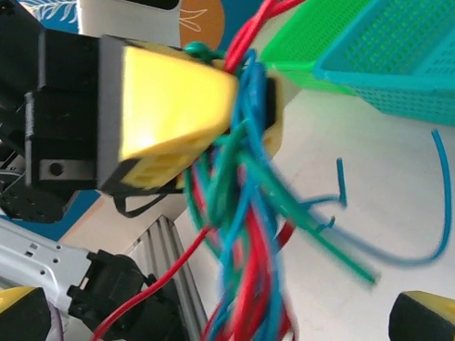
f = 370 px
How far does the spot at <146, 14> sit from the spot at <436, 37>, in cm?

46

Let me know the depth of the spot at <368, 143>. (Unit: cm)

47

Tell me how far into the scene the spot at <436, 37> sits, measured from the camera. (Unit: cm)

49

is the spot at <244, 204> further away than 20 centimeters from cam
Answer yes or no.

no

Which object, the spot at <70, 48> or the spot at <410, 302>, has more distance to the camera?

spot at <70, 48>

